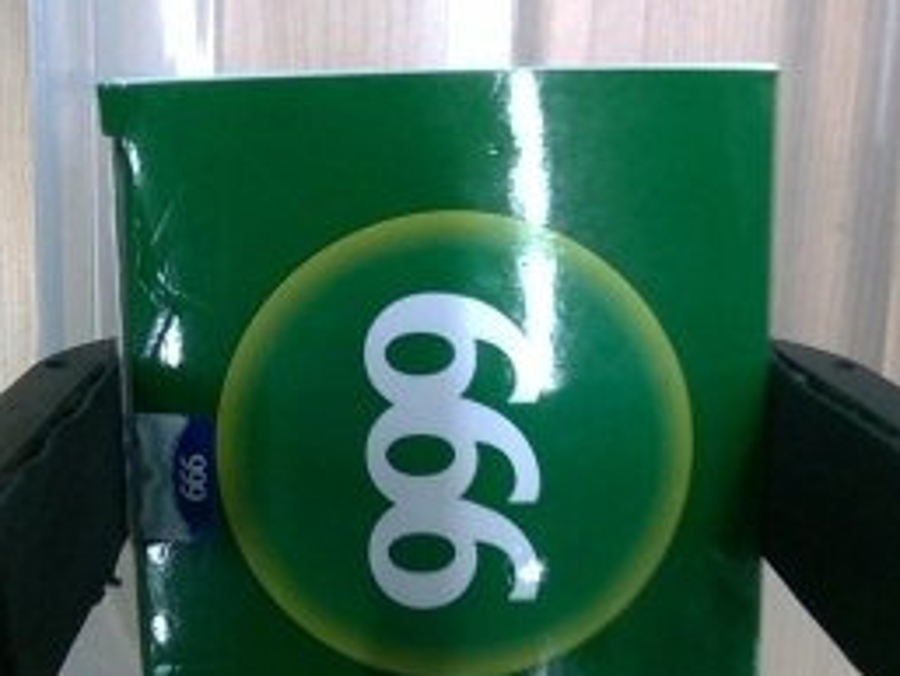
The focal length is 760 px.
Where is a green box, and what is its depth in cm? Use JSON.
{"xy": [446, 257], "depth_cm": 8.1}
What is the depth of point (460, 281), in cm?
8.2
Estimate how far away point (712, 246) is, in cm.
8.2
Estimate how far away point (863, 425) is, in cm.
7.3
